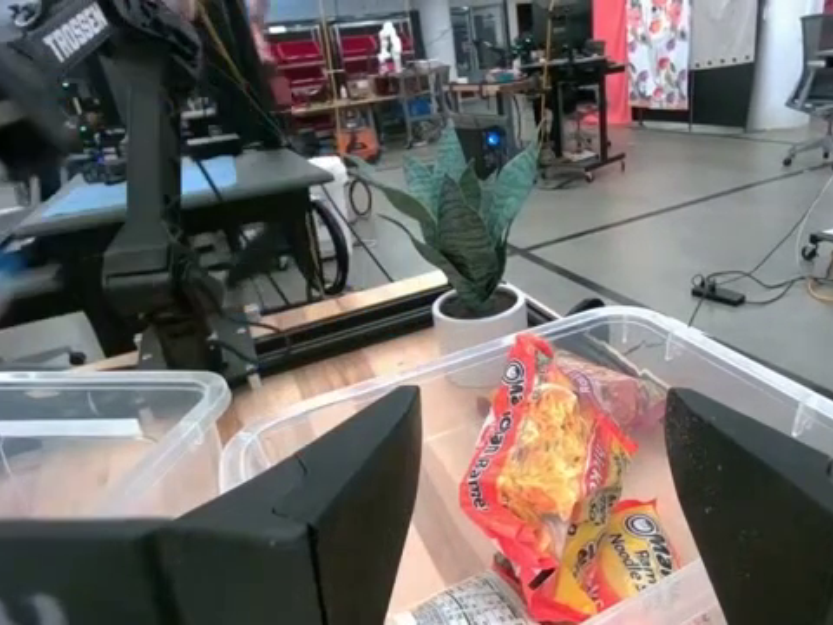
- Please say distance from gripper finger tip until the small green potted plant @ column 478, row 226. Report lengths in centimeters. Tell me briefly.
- 40.0 centimeters away.
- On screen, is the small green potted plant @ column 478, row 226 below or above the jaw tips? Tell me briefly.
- In the picture, the small green potted plant @ column 478, row 226 is above the jaw tips.
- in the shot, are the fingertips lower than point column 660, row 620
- No.
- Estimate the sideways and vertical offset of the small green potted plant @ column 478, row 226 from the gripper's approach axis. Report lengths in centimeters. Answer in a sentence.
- It's 2.2 centimeters to the left and 4.6 centimeters down in the gripper's frame.
